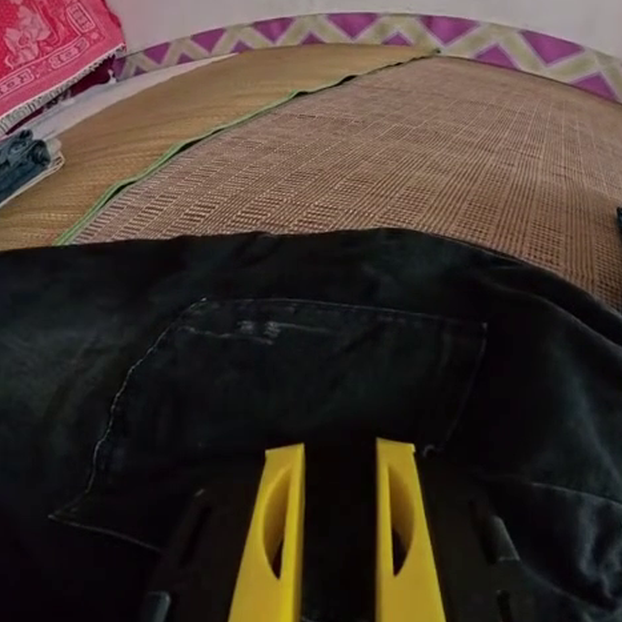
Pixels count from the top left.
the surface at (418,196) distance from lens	0.55 m.
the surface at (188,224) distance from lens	0.55 m.
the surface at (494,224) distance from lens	0.49 m.
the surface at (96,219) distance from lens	0.63 m.
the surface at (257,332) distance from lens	0.31 m.
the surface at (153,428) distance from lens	0.26 m.
